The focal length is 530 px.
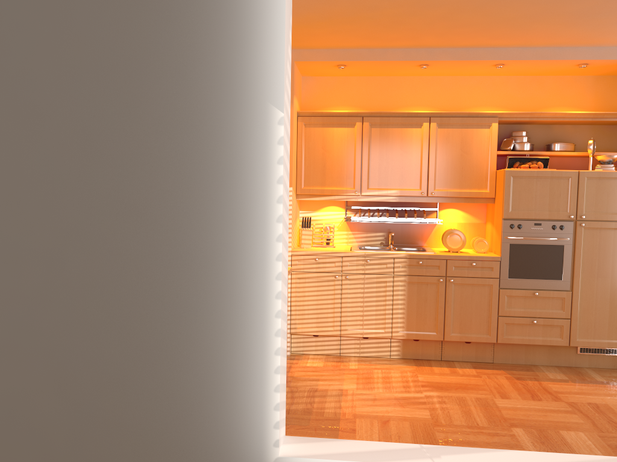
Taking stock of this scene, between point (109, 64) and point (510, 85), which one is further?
point (510, 85)

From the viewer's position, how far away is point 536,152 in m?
4.75

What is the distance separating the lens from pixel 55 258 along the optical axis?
1186mm

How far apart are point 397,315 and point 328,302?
0.61 metres

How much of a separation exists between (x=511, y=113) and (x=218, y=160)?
418 cm

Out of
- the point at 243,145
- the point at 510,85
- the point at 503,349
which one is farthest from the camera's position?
the point at 510,85

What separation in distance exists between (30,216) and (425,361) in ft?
13.4

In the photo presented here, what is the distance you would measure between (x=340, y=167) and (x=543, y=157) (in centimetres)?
176

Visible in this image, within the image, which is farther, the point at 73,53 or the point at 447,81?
the point at 447,81

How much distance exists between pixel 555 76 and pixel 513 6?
179 centimetres

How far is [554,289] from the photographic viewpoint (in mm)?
4530

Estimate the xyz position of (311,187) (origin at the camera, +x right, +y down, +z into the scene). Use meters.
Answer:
(0.03, -0.40, 4.94)

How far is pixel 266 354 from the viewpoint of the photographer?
1.15 metres

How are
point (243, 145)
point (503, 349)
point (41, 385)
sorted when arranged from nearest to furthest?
point (243, 145)
point (41, 385)
point (503, 349)

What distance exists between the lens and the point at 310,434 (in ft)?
10.7

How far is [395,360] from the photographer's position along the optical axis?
15.5ft

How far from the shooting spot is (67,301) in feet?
3.91

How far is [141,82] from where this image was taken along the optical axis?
3.74ft

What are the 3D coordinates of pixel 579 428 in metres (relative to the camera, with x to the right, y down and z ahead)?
(1.74, 1.26, 3.42)

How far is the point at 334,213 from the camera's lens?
5264mm

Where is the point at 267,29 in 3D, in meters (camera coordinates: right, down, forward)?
(-0.08, -0.42, 1.11)

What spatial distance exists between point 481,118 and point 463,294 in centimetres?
157

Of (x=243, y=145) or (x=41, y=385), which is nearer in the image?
(x=243, y=145)
